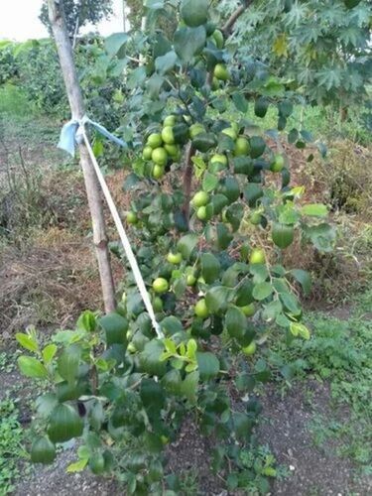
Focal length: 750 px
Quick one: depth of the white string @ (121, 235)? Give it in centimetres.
Close to 173.2 cm.
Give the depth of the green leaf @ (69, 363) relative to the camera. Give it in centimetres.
Close to 138.0 cm.
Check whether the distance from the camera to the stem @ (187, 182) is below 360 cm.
Yes.
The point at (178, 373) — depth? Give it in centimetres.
About 150.1 cm.
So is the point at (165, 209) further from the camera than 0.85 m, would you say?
Yes.
